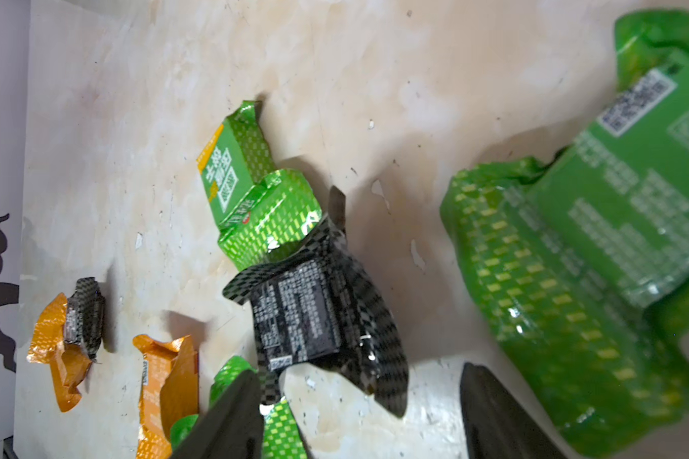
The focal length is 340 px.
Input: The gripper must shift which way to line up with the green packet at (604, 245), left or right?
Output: right
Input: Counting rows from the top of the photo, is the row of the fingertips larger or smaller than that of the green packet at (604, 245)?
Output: larger
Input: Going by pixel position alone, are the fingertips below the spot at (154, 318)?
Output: yes
